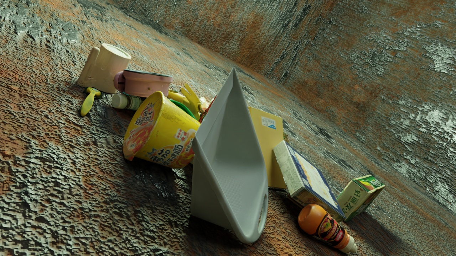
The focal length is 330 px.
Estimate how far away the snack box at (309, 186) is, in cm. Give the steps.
Edges: (275, 146), (344, 218)
True size parallel to the image plane ~ 25.9 cm
Size in the image = sqrt((344 - 275)**2 + (218 - 146)**2) = 100 px
Distance = focal length * true size / size in the image = 330 * 25.9 / 100 = 85.5 cm
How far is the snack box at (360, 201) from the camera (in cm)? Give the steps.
Edges: (378, 180), (344, 220)
True size parallel to the image plane ~ 16.3 cm
Size in the image = sqrt((378 - 344)**2 + (220 - 180)**2) = 52 px
Distance = focal length * true size / size in the image = 330 * 16.3 / 52 = 103.4 cm
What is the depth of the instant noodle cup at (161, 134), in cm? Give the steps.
Edges: (162, 92), (148, 161)
True size parallel to the image plane ~ 13.9 cm
Size in the image = sqrt((162 - 148)**2 + (161 - 92)**2) = 70 px
Distance = focal length * true size / size in the image = 330 * 13.9 / 70 = 65.5 cm
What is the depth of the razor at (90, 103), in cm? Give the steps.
Edges: (100, 91), (80, 115)
True size parallel to the image plane ~ 6.8 cm
Size in the image = sqrt((100 - 80)**2 + (115 - 91)**2) = 31 px
Distance = focal length * true size / size in the image = 330 * 6.8 / 31 = 72.4 cm
